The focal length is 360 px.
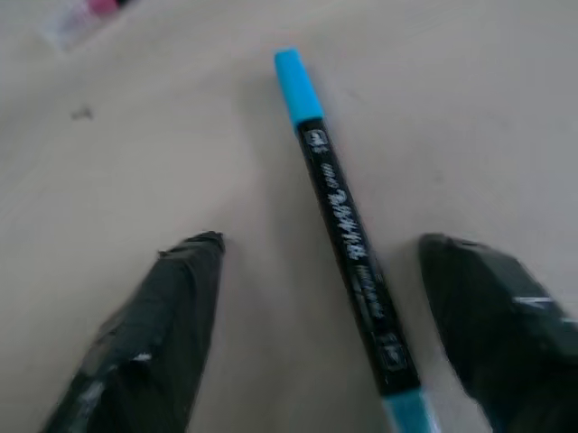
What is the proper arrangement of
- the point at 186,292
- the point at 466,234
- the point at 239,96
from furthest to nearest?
1. the point at 239,96
2. the point at 466,234
3. the point at 186,292

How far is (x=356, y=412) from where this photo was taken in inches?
3.22

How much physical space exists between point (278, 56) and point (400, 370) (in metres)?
0.10

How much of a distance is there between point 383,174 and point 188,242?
60 mm

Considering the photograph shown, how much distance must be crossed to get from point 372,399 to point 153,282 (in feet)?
0.19

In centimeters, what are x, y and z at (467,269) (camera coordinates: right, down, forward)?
(3.9, 1.1, 7.6)

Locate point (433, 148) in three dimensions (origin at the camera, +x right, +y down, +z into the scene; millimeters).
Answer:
(45, -21, 109)

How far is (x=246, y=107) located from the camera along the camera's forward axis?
4.74 inches

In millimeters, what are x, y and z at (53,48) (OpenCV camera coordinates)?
(-94, -68, 142)

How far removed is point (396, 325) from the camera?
0.08 meters

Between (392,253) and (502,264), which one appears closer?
(502,264)

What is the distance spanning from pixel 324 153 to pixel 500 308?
2.27 inches

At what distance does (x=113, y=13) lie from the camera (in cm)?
14.8

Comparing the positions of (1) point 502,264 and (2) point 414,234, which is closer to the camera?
(1) point 502,264

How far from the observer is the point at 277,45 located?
13.0 centimetres

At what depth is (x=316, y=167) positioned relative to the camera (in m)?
0.10

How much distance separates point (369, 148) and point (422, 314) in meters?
0.05

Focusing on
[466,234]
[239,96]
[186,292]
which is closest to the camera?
[186,292]

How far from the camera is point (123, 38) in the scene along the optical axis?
14.2 cm

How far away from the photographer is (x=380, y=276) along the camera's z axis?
8.8 centimetres

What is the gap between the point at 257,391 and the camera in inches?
3.27

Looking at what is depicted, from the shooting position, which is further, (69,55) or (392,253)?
(69,55)

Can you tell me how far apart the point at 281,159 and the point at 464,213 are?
0.182 ft
